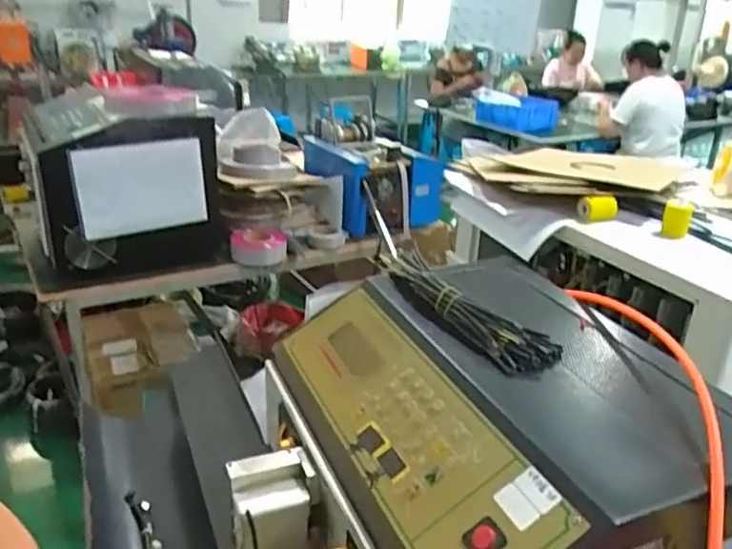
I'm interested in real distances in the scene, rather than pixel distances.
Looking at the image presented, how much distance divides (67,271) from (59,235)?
0.324ft

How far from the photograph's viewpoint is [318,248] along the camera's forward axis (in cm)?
193.7

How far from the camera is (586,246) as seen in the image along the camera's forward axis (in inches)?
37.66

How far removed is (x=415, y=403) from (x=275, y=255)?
125.9 cm

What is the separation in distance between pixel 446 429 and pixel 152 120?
4.434 feet

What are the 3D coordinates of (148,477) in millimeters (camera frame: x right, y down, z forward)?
(-317, 296, 951)

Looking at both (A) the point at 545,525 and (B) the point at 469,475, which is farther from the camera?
(B) the point at 469,475

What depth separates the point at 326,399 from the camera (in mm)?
699

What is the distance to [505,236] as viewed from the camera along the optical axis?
1042mm

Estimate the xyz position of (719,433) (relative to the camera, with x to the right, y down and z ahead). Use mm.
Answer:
(297, 133, 550)

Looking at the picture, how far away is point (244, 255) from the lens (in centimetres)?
183.5

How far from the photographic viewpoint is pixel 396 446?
0.60 meters

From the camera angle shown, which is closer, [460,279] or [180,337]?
[460,279]

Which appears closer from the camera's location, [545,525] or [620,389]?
[545,525]

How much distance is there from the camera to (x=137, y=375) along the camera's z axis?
213.1 cm

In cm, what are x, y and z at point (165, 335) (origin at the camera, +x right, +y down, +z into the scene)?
(-70.9, 21.7, 231.0)

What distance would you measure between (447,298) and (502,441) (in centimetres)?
21.0

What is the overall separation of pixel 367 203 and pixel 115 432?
3.714 ft

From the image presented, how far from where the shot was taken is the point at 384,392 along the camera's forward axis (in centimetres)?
66.3

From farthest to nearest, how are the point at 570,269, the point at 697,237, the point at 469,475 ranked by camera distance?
the point at 570,269, the point at 697,237, the point at 469,475

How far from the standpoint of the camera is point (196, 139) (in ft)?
5.36

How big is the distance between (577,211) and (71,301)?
1244mm

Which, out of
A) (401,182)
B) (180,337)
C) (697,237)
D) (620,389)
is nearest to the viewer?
(620,389)
